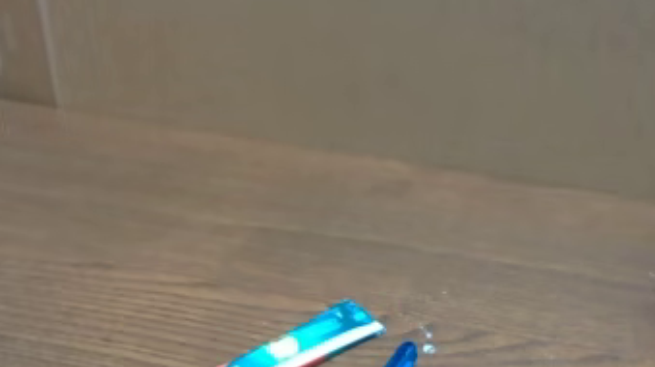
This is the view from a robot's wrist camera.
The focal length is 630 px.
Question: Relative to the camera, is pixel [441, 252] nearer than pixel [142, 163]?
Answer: Yes

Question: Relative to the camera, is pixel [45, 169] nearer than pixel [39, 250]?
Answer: No

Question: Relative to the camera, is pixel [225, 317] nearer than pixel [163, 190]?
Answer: Yes

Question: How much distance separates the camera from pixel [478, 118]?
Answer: About 23.0in

